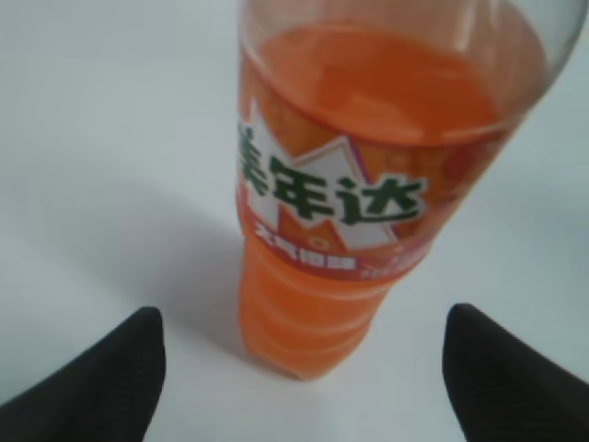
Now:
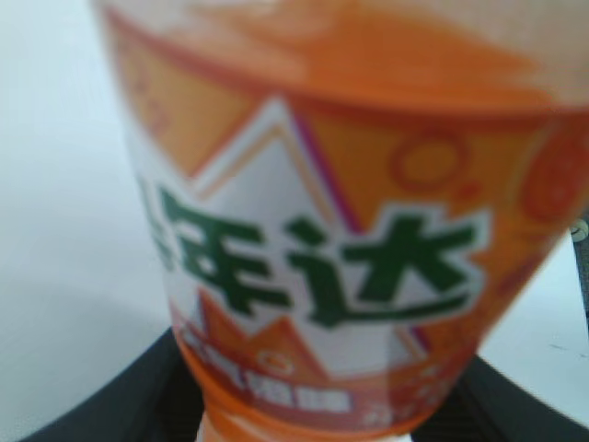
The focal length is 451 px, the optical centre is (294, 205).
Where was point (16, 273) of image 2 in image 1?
[236, 99]
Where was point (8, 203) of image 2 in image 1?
[227, 52]
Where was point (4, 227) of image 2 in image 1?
[225, 68]
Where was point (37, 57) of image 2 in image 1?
out of view
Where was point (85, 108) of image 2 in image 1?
out of view
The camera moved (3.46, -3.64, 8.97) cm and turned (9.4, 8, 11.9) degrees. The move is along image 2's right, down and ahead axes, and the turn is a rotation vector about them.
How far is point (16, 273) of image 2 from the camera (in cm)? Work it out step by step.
Same point in image 1: (236, 99)
Lens distortion: small
Without the rotation = (236, 99) rotated by (-9.4, -8, -11.9) degrees = (159, 193)
Parallax in x = 159 - 16 = 143 px
Pixels from centre = 159 - 294 = -135 px
Depth = (focal length · move right - pixels from centre · move ahead) / parallax = (451 · 3.46 - (-135) · 8.97) / 143 = (1560.46 - (-1210.95)) / 143 = 2771.41 / 143 = 19.4 cm
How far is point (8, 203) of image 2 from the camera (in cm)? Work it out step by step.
Same point in image 1: (227, 52)
Lens distortion: small
Without the rotation = (227, 52) rotated by (-9.4, -8, -11.9) degrees = (142, 150)
Parallax in x = 142 - 8 = 134 px
Pixels from centre = 142 - 294 = -152 px
Depth = (focal length · move right - pixels from centre · move ahead) / parallax = (451 · 3.46 - (-152) · 8.97) / 134 = (1560.46 - (-1363.44)) / 134 = 2923.9 / 134 = 21.8 cm
